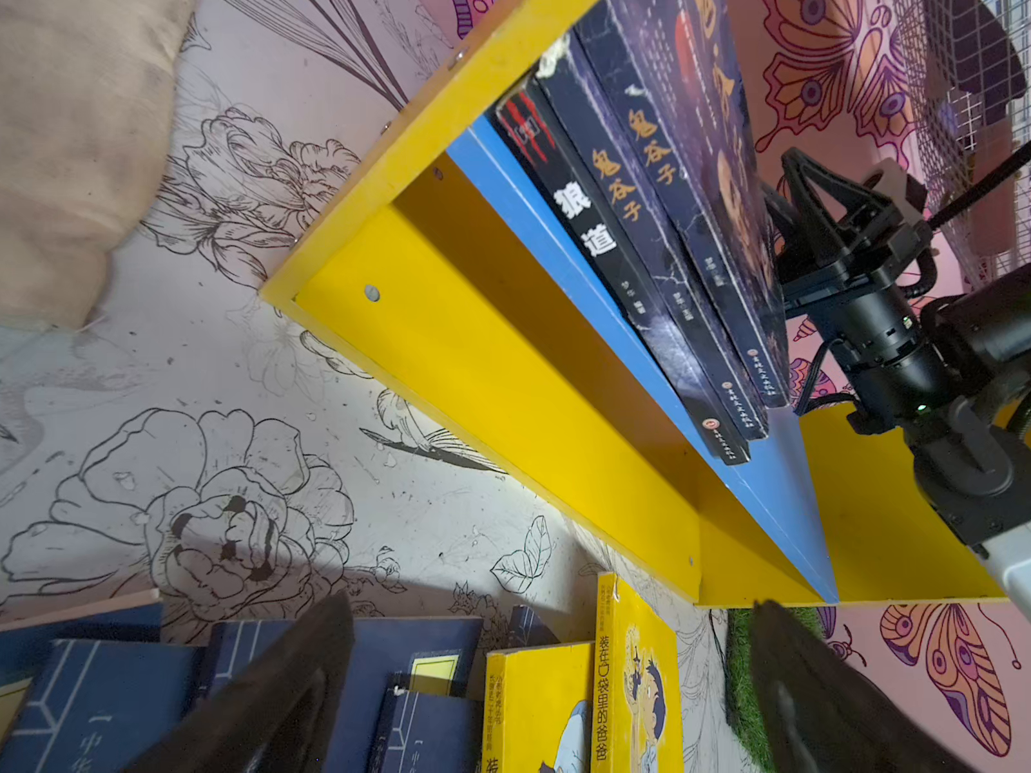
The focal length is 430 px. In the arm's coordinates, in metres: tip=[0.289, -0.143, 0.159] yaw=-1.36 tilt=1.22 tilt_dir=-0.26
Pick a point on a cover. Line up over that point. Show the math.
Cover: at (110, 690)
Where the gripper would land: (249, 640)
Offset right in the image ≈ -0.044 m
Offset up in the image ≈ -0.013 m
Image right, in the arm's axes = (cos(yaw), sin(yaw)) = (cos(-1.36), sin(-1.36)) = (0.209, -0.978)
Image up, in the arm's axes = (-sin(yaw), cos(yaw)) = (0.978, 0.209)
Move = offset right * image right + offset up * image up = -0.044 * (0.209, -0.978) + (-0.013) * (0.978, 0.209) = (-0.022, 0.040) m
Target = tip + move = (0.289, -0.143) + (-0.022, 0.040) = (0.267, -0.103) m
Distance to move = sqrt((-0.022)^2 + 0.040^2) = 0.046 m
Lined up already (within 0.02 m)? 0.046 >= 0.02, so no
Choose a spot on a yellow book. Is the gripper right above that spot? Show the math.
Yellow book: at (638, 736)
Where the gripper would land: (249, 640)
Offset right in the image ≈ 0.236 m
Offset up in the image ≈ -0.052 m
Image right, in the arm's axes = (cos(yaw), sin(yaw)) = (cos(-1.36), sin(-1.36)) = (0.209, -0.978)
Image up, in the arm's axes = (-sin(yaw), cos(yaw)) = (0.978, 0.209)
Move = offset right * image right + offset up * image up = 0.236 * (0.209, -0.978) + (-0.052) * (0.978, 0.209) = (-0.002, -0.242) m
Target = tip + move = (0.289, -0.143) + (-0.002, -0.242) = (0.287, -0.385) m
Distance to move = sqrt((-0.002)^2 + (-0.242)^2) = 0.242 m
Lined up (within 0.02 m)? 0.242 >= 0.02, so no
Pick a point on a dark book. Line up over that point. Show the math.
Dark book: at (566, 73)
Where the gripper would land: (249, 640)
Offset right in the image ≈ -0.025 m, after correcting for the viewing angle (in raw pixels, the point is right of the landing spot)
Offset up in the image ≈ 0.136 m
Image right, in the arm's axes = (cos(yaw), sin(yaw)) = (cos(-1.36), sin(-1.36)) = (0.209, -0.978)
Image up, in the arm's axes = (-sin(yaw), cos(yaw)) = (0.978, 0.209)
Move = offset right * image right + offset up * image up = -0.025 * (0.209, -0.978) + 0.136 * (0.978, 0.209) = (0.128, 0.053) m
Target = tip + move = (0.289, -0.143) + (0.128, 0.053) = (0.417, -0.090) m
Distance to move = sqrt(0.128^2 + 0.053^2) = 0.139 m
Lined up already (within 0.02 m)? 0.139 >= 0.02, so no
